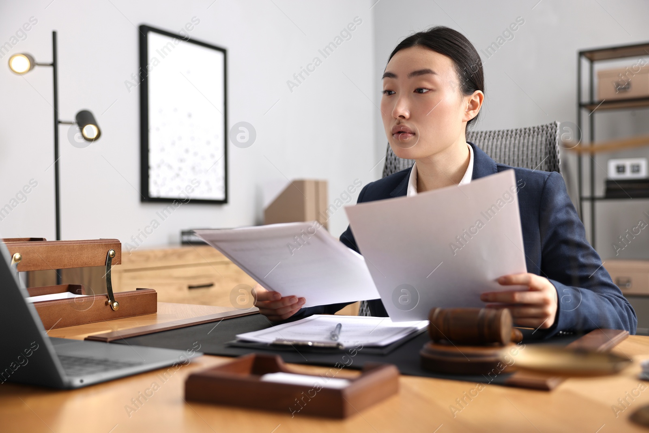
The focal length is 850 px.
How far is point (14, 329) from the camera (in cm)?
101.2
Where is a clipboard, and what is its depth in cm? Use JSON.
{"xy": [323, 346], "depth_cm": 113.7}
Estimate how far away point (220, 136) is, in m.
3.43
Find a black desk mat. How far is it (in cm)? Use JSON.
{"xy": [304, 356], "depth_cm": 111.5}
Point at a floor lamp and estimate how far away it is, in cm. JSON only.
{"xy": [81, 117], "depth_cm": 246.2}
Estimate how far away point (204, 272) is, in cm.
284.7
